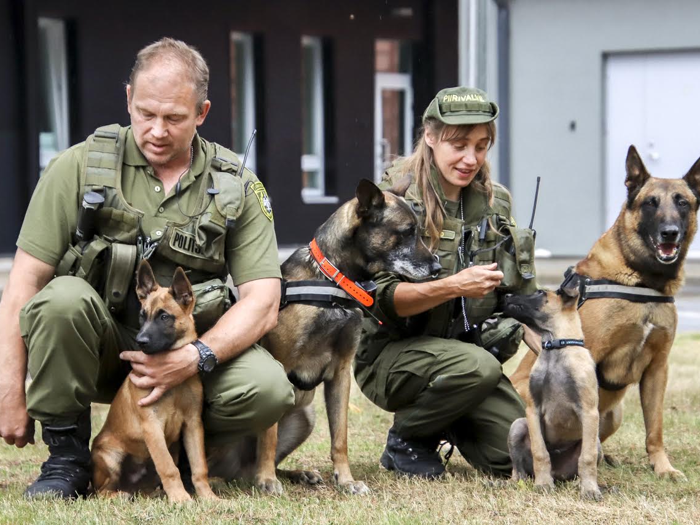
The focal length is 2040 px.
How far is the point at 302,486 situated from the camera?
853 cm

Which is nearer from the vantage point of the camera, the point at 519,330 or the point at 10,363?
the point at 10,363

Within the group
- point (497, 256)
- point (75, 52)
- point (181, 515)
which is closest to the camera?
point (181, 515)

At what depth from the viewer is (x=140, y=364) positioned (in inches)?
294

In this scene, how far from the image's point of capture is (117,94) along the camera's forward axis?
2873 centimetres

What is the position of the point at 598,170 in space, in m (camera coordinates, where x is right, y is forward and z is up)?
(3.60, 29.66, 1.34)

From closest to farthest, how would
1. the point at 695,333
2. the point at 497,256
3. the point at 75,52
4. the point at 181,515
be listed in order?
1. the point at 181,515
2. the point at 497,256
3. the point at 695,333
4. the point at 75,52

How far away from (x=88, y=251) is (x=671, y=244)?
278 centimetres

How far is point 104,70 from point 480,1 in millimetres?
5657

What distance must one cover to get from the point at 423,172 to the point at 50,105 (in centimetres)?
2008

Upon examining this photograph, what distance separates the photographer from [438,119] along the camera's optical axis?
29.1 feet

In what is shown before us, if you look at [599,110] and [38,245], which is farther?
[599,110]

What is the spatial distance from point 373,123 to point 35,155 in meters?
7.93

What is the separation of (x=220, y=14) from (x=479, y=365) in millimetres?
22327

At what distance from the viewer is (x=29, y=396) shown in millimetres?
7506

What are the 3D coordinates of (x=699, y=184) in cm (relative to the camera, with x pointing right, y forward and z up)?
(161, 940, 36)

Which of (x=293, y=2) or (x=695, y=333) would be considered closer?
(x=695, y=333)

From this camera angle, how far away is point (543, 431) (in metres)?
8.32

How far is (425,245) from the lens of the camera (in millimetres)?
8860

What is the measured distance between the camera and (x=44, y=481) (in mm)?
7662

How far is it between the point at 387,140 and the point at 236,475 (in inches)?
1053

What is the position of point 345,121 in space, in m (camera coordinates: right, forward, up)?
(-0.07, 33.12, 2.28)

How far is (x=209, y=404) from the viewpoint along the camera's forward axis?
7.80 m
